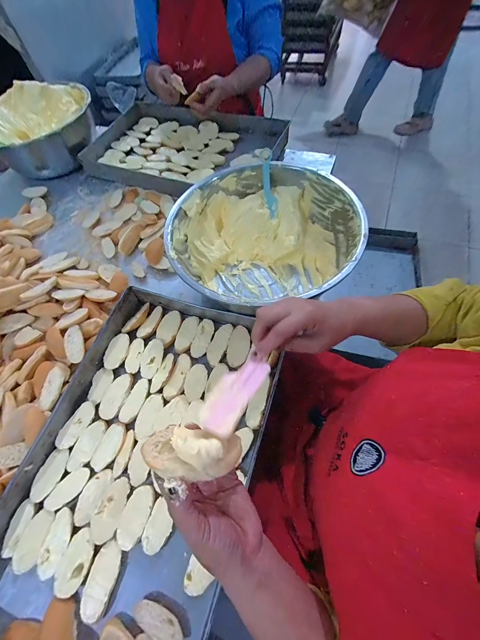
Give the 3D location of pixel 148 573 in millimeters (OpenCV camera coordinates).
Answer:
(-141, 388, 374)

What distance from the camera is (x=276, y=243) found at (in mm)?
634

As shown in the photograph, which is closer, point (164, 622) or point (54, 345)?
point (164, 622)

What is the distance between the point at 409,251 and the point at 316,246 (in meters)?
0.798

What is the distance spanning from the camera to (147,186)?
32.02 inches

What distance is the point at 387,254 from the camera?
1189 millimetres

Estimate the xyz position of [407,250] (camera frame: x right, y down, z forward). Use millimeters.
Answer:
(734, -299, 1198)

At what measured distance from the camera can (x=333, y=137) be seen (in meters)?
2.141

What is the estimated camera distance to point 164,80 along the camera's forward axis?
78.7cm

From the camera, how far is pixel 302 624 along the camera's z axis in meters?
0.224

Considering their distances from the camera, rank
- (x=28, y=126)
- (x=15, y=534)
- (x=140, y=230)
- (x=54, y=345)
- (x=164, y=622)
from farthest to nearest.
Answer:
(x=28, y=126)
(x=140, y=230)
(x=54, y=345)
(x=15, y=534)
(x=164, y=622)

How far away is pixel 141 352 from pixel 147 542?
32.4 cm

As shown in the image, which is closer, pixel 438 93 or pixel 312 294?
pixel 312 294

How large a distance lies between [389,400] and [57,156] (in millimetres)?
1143

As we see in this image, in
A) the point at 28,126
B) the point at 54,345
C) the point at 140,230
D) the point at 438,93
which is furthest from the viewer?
the point at 438,93

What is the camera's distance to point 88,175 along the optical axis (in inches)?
34.52

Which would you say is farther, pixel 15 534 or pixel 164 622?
pixel 15 534

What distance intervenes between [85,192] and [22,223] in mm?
216

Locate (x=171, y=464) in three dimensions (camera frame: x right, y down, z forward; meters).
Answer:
(-0.061, 0.128, 0.221)

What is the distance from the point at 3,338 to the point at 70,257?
0.267 m

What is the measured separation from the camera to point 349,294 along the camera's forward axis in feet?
3.531

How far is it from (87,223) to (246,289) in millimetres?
576

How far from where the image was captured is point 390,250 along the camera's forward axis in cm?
120.3
